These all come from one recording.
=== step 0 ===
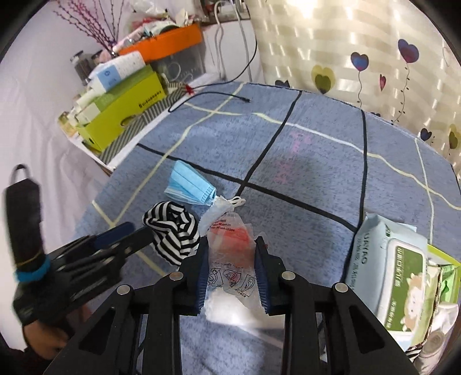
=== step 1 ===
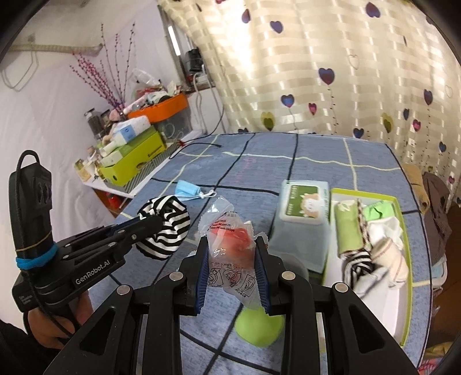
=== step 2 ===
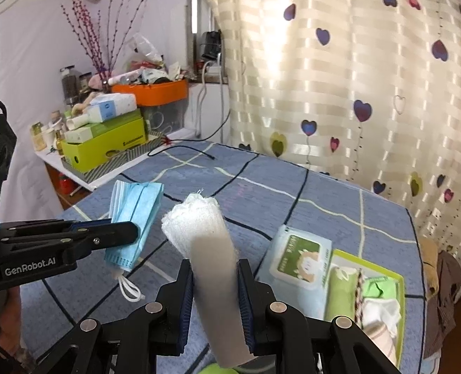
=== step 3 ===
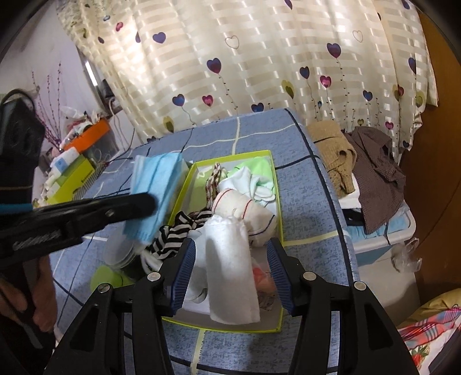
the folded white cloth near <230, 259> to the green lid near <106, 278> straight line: 16.6 cm
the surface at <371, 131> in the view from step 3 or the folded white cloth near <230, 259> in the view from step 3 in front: The folded white cloth near <230, 259> in the view from step 3
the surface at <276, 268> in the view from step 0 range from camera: 8.5 cm
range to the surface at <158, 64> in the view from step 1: 65.8 cm
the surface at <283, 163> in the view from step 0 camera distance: 25.1 cm
